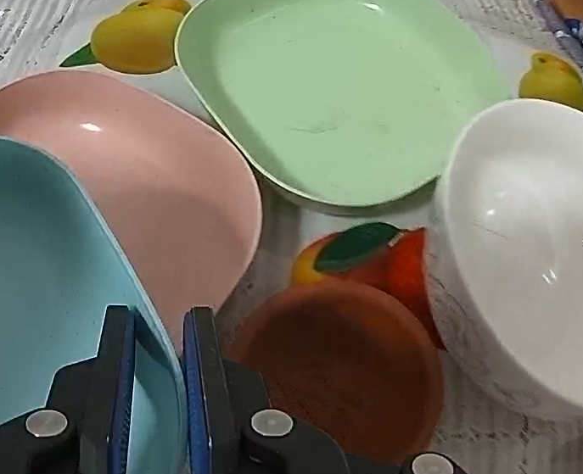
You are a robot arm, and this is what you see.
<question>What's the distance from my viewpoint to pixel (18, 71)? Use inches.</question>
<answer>about 9.4 in</answer>
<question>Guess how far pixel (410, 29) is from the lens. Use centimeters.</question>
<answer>about 26.9 cm</answer>
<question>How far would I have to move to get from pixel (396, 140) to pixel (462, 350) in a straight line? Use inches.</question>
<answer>about 4.7 in</answer>
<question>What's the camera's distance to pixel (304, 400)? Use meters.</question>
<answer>about 0.178 m</answer>
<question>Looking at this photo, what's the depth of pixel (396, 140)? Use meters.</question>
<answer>about 0.247 m</answer>
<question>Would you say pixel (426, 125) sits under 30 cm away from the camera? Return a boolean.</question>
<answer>true</answer>
